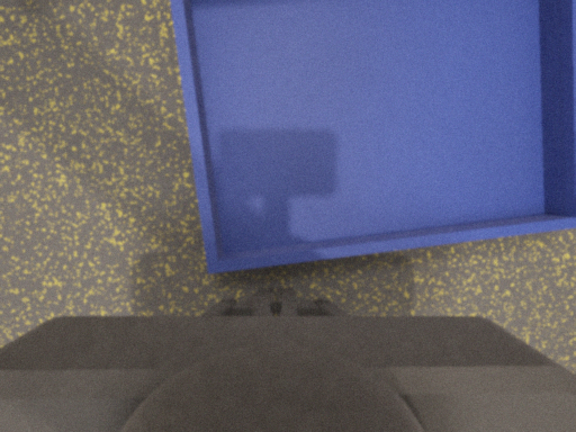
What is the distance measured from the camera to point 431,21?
0.485 feet

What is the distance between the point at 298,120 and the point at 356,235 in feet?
0.234

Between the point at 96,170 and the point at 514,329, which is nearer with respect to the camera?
the point at 96,170

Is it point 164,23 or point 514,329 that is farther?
point 514,329

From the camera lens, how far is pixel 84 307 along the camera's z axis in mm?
152

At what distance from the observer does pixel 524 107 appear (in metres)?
0.155

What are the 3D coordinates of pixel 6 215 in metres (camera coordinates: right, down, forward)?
(-0.151, 0.000, 0.145)

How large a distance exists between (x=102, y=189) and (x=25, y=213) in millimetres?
43

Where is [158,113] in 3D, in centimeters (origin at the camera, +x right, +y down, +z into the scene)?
(-7.0, -5.5, 14.6)

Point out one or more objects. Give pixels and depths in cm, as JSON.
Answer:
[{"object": "tray", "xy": [376, 124], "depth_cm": 15.0}]

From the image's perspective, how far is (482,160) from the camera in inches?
6.14

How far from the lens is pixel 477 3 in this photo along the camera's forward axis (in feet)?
0.488

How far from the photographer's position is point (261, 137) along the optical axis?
0.147m

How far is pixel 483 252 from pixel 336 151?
0.108 m

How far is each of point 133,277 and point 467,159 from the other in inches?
7.90

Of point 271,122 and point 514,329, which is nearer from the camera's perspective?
point 271,122

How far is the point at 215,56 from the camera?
142 millimetres

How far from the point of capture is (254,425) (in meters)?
0.037
